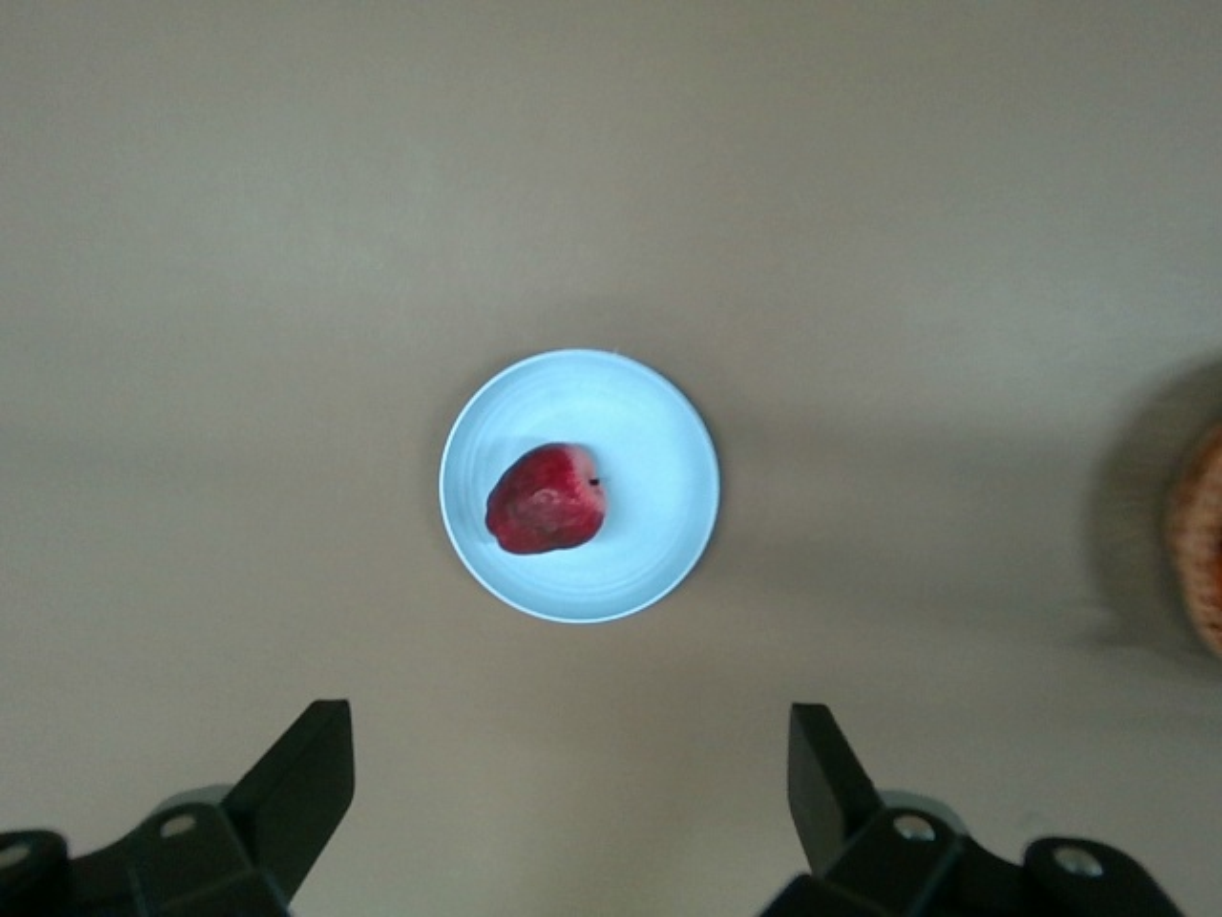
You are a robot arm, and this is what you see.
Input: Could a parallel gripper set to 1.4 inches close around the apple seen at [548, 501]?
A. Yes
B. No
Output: B
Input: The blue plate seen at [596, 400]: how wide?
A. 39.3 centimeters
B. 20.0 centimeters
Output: B
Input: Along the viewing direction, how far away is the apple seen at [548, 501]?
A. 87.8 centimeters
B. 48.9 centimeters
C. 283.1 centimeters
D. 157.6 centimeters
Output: B
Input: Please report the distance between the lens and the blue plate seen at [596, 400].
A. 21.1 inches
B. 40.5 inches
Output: A
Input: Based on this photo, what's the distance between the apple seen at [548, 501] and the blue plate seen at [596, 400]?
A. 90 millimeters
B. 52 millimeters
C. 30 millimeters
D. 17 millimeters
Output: A
